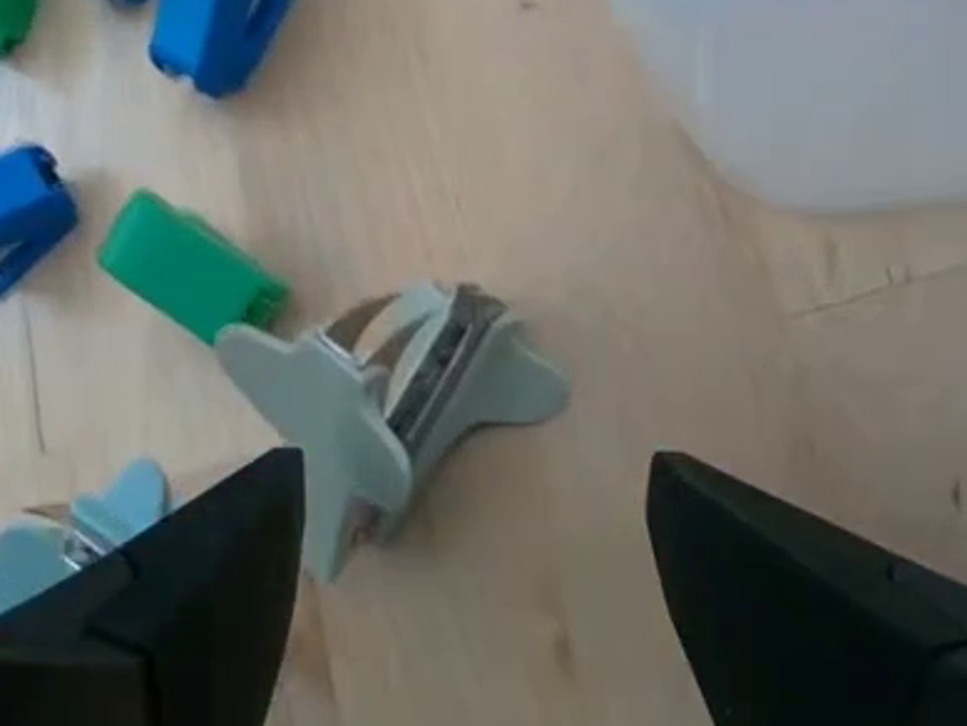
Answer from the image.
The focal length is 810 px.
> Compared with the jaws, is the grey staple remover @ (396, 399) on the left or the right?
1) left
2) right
1
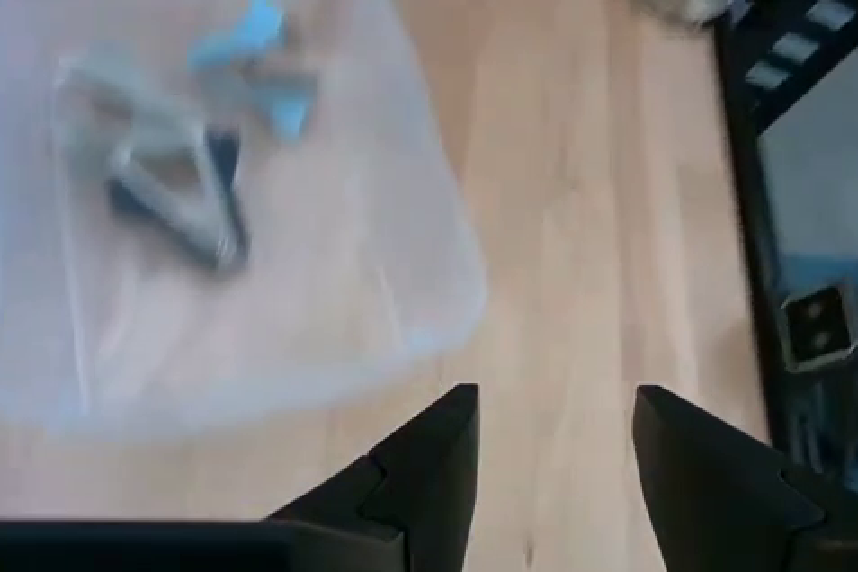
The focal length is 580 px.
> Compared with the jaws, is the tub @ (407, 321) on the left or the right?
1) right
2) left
2
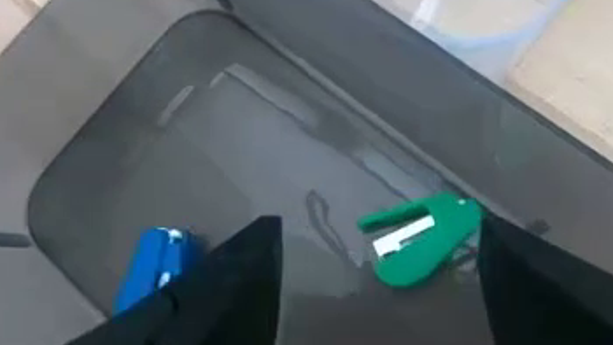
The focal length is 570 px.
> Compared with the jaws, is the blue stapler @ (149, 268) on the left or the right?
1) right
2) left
2
